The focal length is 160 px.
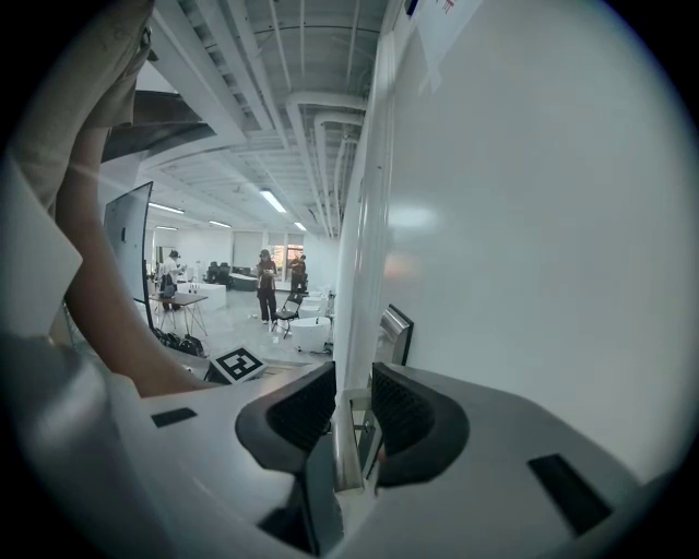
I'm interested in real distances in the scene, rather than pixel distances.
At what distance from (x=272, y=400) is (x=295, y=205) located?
365.7 centimetres

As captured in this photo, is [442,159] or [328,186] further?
[328,186]

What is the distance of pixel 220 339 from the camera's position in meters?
2.31

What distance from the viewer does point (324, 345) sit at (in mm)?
2703

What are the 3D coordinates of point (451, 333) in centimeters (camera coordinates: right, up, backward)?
(6.6, -3.3, -9.8)

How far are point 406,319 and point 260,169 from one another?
3.06 m

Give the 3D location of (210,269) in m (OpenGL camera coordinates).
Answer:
(-4.000, 0.420, -3.801)

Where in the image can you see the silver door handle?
[344, 441]

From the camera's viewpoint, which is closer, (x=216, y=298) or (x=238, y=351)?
(x=238, y=351)

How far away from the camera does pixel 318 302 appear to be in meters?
3.69

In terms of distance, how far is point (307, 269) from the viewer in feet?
13.94

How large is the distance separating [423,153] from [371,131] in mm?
285

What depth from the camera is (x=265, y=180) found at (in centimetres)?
235.2

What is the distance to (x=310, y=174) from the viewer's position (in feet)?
5.58

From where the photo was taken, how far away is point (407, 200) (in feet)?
0.60

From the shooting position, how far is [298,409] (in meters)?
0.07

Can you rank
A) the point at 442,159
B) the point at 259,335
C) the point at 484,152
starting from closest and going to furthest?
1. the point at 484,152
2. the point at 442,159
3. the point at 259,335

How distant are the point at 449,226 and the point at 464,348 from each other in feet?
0.28
